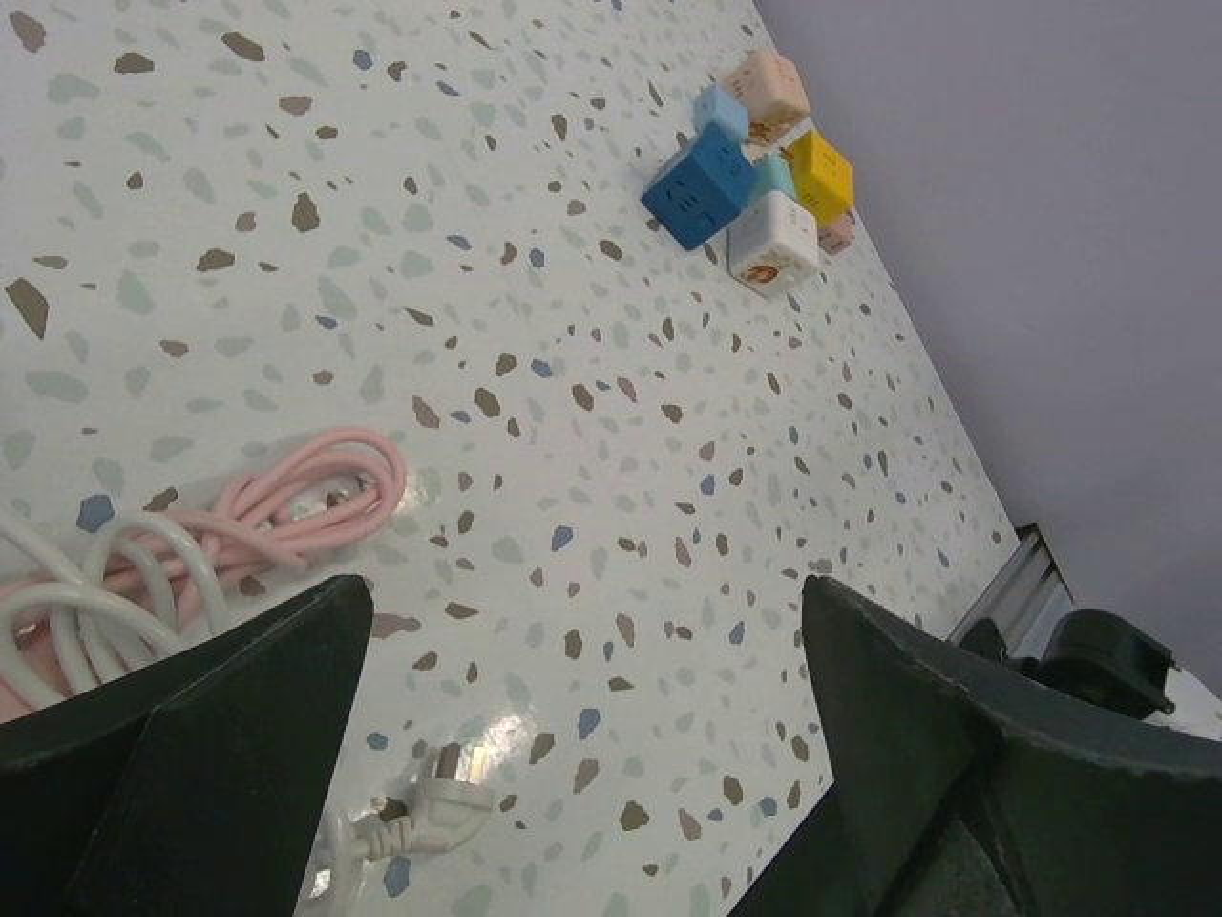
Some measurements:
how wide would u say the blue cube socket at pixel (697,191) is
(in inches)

~3.2 in.

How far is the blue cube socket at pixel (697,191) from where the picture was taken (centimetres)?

~55.5 cm.

